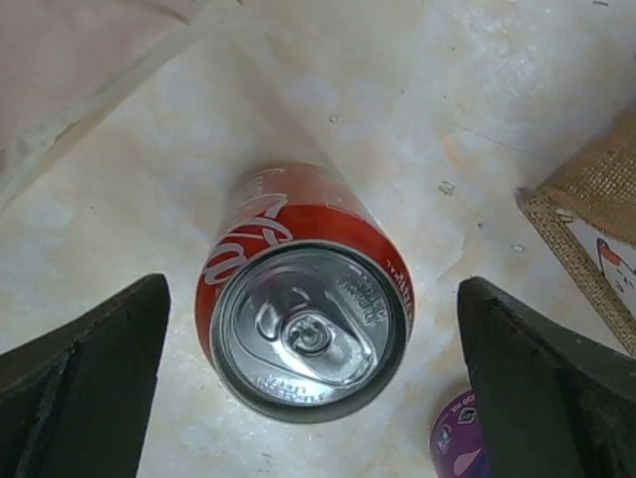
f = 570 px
<question>whats closer to the camera pixel <605, 393> or pixel <459, 106></question>
<answer>Comparing how far pixel <605, 393> and pixel <459, 106> are from the camera, the nearer is pixel <605, 393>.</answer>
<question>Relative to the can at <307, 314>, how far back does pixel <572, 181> sit?</question>
<answer>The additional distance from the camera to pixel <572, 181>, beyond the can at <307, 314>, is 11.1 cm.</answer>
<question>Would you say pixel <556, 276> sits under 20 cm away from the camera?</question>
<answer>No.</answer>
<question>60 cm — is pixel <456, 63> closer than that to the camera?</question>
<answer>Yes.</answer>
